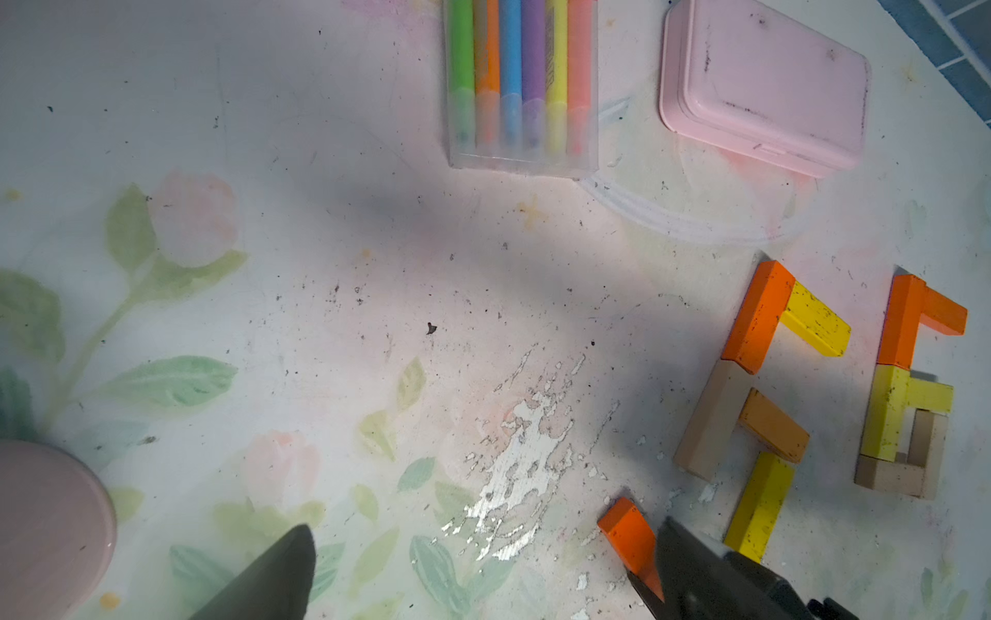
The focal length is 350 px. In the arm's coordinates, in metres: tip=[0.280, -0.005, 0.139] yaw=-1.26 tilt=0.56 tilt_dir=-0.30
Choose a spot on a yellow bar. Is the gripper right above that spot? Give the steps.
Yellow bar: pixel (751, 526)
Where the gripper would land: (416, 413)
Offset right in the image ~ 0.277 m
Offset up in the image ~ -0.109 m
Image right, in the arm's axes = (cos(yaw), sin(yaw)) = (cos(-1.26), sin(-1.26)) = (0.306, -0.952)
Image up, in the arm's axes = (-sin(yaw), cos(yaw)) = (0.952, 0.306)
Move = offset right * image right + offset up * image up = 0.277 * (0.306, -0.952) + (-0.109) * (0.952, 0.306) = (-0.019, -0.297) m
Goal = tip + move = (0.280, -0.005) + (-0.019, -0.297) = (0.261, -0.302) m
Distance to move = sqrt((-0.019)**2 + (-0.297)**2) = 0.298 m
Lined up (within 0.02 m)? 0.298 >= 0.02, so no
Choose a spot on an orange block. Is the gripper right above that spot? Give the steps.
Orange block: pixel (769, 293)
Where the gripper would land: (416, 413)
Offset right in the image ~ 0.286 m
Offset up in the image ~ 0.074 m
Image right, in the arm's axes = (cos(yaw), sin(yaw)) = (cos(-1.26), sin(-1.26)) = (0.306, -0.952)
Image up, in the arm's axes = (-sin(yaw), cos(yaw)) = (0.952, 0.306)
Move = offset right * image right + offset up * image up = 0.286 * (0.306, -0.952) + 0.074 * (0.952, 0.306) = (0.158, -0.250) m
Goal = tip + move = (0.280, -0.005) + (0.158, -0.250) = (0.438, -0.255) m
Distance to move = sqrt(0.158**2 + (-0.250)**2) = 0.296 m
Lined up (within 0.02 m)? 0.296 >= 0.02, so no
